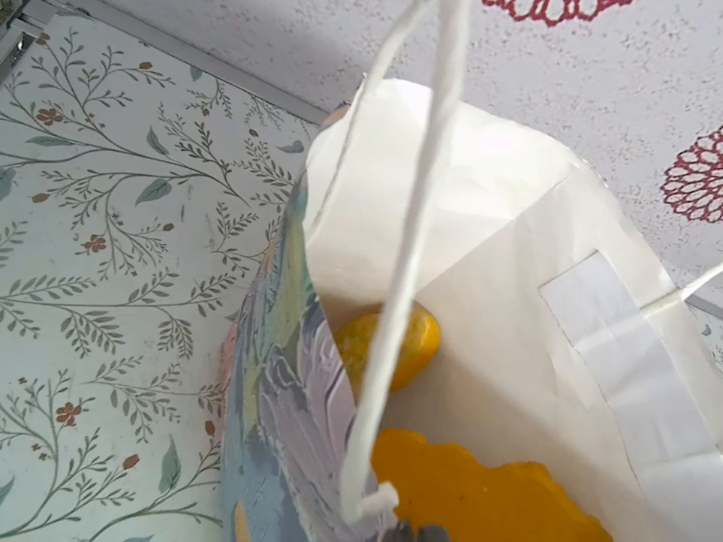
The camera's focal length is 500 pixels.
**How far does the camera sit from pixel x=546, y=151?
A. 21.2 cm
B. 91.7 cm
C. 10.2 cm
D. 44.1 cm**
A

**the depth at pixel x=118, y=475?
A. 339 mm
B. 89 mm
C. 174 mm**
A

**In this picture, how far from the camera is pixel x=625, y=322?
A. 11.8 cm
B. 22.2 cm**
B

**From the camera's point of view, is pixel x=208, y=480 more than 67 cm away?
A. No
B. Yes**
A

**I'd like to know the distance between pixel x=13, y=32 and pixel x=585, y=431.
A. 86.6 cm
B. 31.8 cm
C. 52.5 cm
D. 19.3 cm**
C

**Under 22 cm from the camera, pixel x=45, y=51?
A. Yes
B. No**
B

